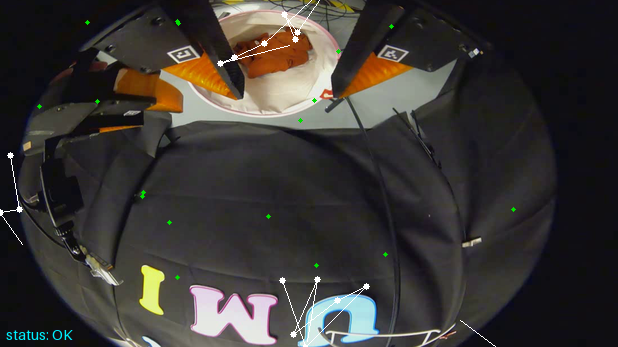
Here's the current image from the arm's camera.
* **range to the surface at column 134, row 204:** 569 mm
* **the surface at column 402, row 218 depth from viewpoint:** 732 mm
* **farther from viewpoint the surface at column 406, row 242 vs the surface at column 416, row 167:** The surface at column 416, row 167
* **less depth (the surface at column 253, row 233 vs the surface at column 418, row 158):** The surface at column 253, row 233
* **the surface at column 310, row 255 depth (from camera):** 588 mm
